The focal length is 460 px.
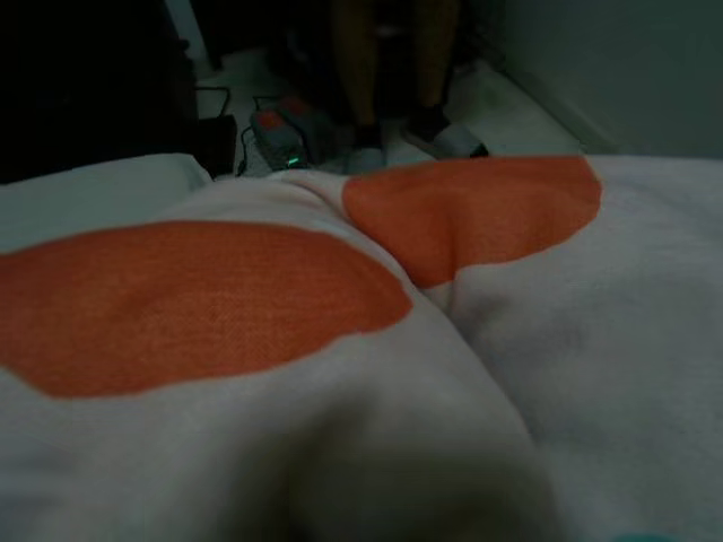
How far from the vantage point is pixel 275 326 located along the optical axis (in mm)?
64

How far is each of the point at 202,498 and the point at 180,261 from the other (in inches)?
1.26

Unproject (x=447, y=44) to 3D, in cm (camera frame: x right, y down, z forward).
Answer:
(17.7, -48.4, 98.8)

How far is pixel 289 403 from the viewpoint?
0.064m

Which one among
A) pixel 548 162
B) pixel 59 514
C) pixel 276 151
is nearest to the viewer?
pixel 59 514

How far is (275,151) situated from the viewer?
3.583ft

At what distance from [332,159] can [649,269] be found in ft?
3.790

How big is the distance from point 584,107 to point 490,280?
1181 mm

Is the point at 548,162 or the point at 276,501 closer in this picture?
the point at 276,501

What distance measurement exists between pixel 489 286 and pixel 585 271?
15mm

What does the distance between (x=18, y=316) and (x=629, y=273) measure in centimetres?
9.4

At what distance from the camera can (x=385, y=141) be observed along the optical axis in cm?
121.0

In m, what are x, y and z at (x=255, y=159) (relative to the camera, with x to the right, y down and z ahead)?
(-0.283, -0.284, 1.190)

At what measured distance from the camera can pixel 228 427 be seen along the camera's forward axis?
6.2 cm

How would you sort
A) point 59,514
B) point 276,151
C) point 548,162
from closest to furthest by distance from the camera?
point 59,514 < point 548,162 < point 276,151

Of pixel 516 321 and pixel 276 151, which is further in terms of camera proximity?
pixel 276 151

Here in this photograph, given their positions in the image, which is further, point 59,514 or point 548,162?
point 548,162

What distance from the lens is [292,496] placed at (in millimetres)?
67

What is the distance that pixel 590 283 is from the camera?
0.072 metres

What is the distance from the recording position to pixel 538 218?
0.080m

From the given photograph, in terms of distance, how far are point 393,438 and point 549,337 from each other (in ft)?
0.094

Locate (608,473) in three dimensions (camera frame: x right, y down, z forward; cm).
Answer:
(3.5, 2.9, 6.6)

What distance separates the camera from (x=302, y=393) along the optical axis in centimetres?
6.4
